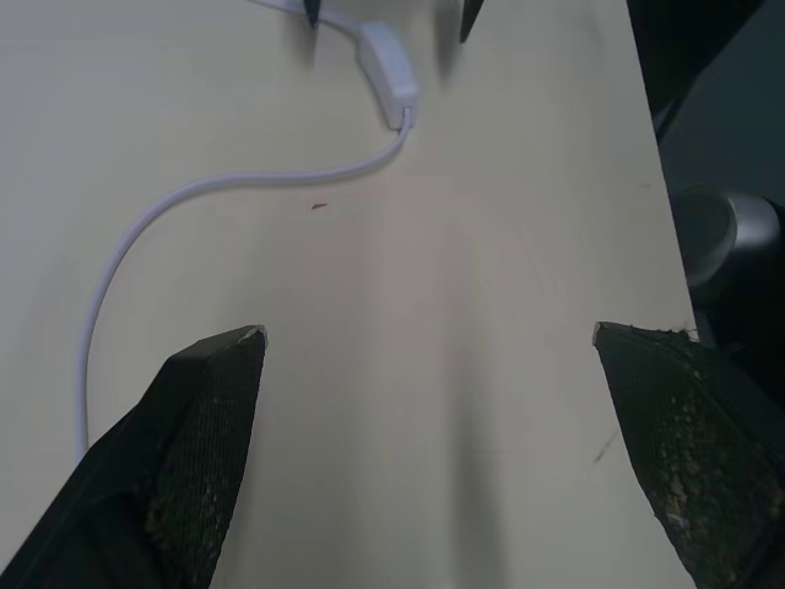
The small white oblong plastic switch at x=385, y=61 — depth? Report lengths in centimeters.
about 23.1 centimeters
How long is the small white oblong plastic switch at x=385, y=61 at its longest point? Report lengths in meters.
about 0.058 meters
